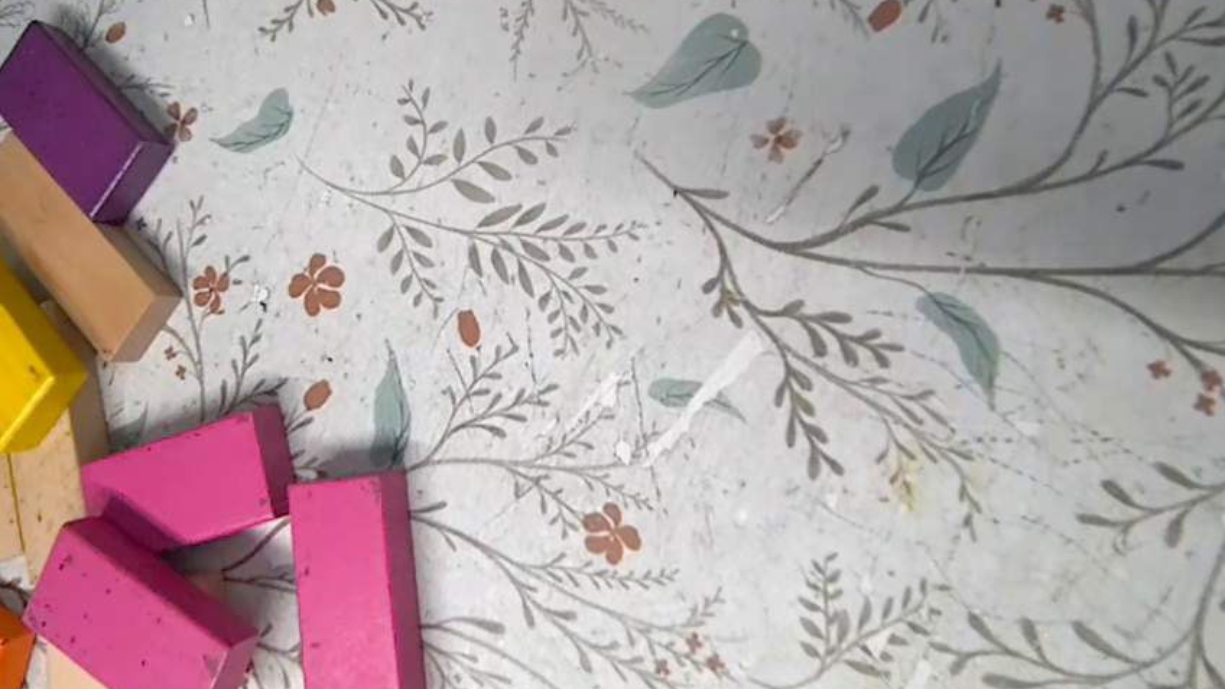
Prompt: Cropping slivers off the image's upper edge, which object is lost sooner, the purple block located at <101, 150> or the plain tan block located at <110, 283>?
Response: the purple block

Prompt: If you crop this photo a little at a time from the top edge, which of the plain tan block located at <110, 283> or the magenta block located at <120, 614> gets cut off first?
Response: the plain tan block

